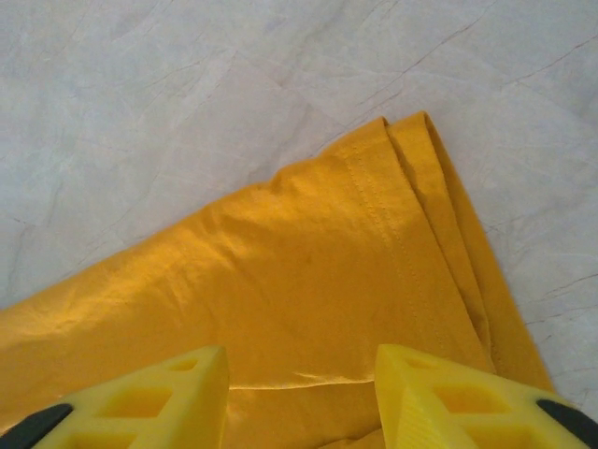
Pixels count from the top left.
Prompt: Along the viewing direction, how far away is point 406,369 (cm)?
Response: 7.7

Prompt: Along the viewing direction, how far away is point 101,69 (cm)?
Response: 26.4

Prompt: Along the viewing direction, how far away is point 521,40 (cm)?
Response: 15.3

